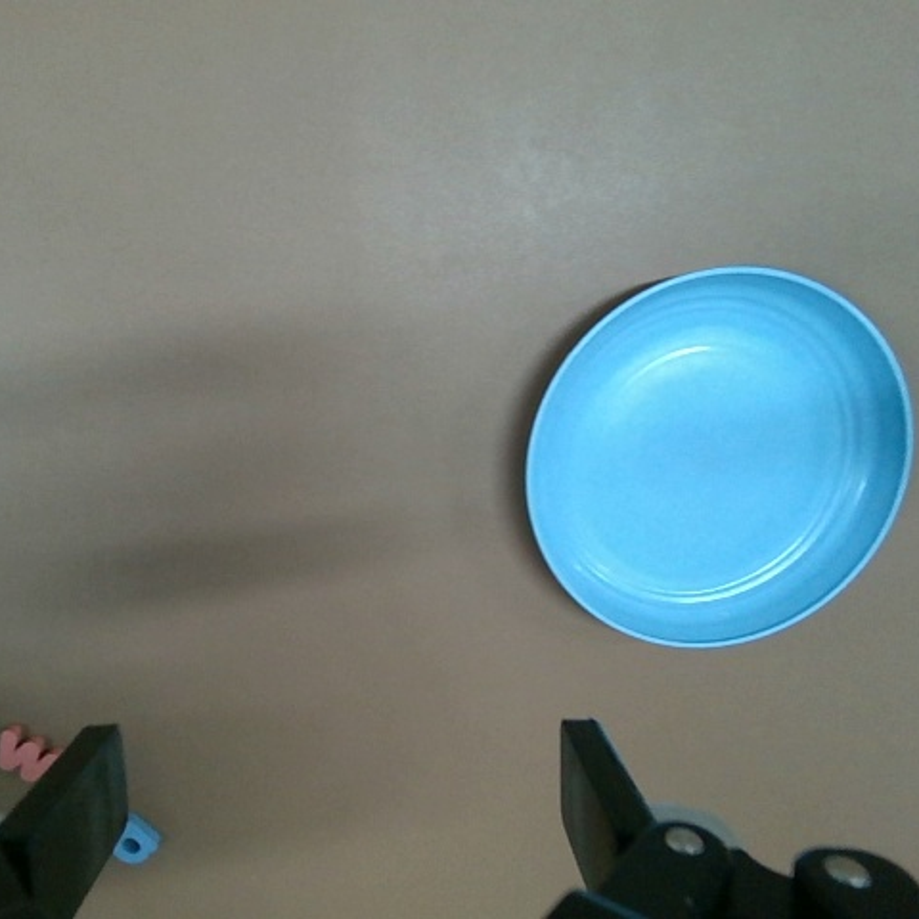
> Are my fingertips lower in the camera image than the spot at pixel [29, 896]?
No.
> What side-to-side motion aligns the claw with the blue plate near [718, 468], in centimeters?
18.6 centimeters to the right, approximately.
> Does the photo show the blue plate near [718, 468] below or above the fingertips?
In the photo, the blue plate near [718, 468] is above the fingertips.
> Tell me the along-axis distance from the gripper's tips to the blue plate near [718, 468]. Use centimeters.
Around 23.0 centimeters to go.
